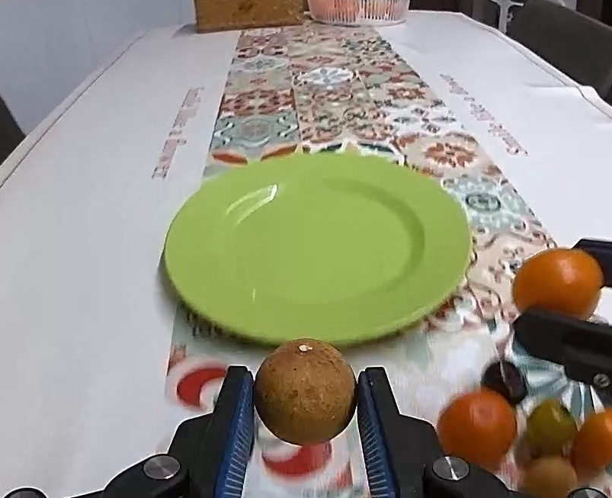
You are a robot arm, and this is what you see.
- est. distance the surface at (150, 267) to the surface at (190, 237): 4 cm
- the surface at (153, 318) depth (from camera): 30 cm
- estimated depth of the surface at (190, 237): 34 cm
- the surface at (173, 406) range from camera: 24 cm
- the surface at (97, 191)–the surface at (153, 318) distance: 21 cm
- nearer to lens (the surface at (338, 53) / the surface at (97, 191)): The surface at (97, 191)
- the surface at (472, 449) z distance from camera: 19 cm
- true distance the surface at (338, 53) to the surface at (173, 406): 71 cm
